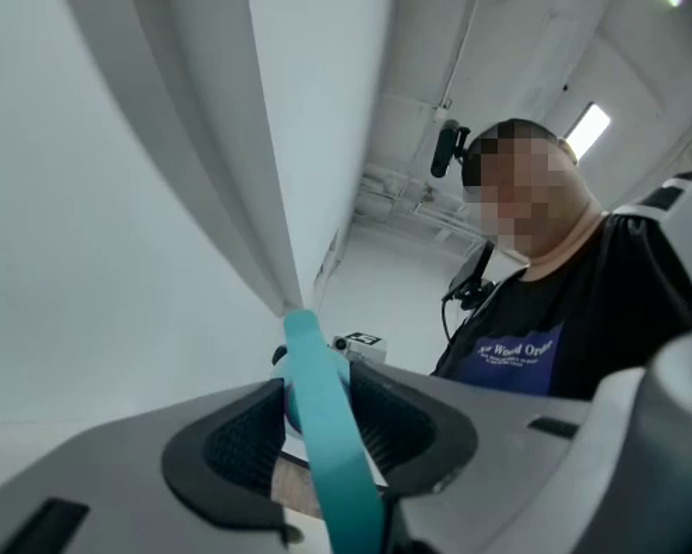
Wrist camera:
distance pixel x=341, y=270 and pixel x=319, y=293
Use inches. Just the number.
20.8
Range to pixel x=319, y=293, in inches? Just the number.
90.2
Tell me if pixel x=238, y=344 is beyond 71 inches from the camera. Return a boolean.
false
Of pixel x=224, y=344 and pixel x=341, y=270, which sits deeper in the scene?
pixel x=341, y=270
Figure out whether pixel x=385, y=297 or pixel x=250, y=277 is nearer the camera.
pixel x=250, y=277
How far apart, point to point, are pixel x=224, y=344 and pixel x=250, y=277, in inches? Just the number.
13.1
